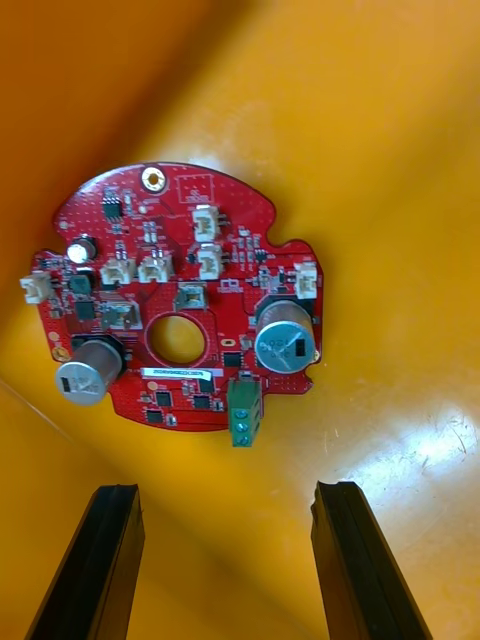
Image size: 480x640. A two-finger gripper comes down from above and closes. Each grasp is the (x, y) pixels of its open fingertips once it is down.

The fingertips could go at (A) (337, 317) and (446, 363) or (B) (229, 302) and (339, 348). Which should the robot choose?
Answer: B

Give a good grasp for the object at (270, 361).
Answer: [[220, 305], [352, 313]]

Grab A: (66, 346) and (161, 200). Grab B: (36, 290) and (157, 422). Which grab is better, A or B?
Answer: B

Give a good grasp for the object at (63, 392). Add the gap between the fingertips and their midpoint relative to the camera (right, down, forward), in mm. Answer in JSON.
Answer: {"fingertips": [[48, 327], [144, 397]], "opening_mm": 39, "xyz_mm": [-44, 17, 128]}

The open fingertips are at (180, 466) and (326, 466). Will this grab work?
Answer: No

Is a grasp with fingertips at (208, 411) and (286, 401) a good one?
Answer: Yes

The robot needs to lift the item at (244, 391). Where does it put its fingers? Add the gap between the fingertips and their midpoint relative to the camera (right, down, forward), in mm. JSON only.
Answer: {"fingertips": [[196, 402], [292, 407]], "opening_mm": 32, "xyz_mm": [4, 31, 129]}

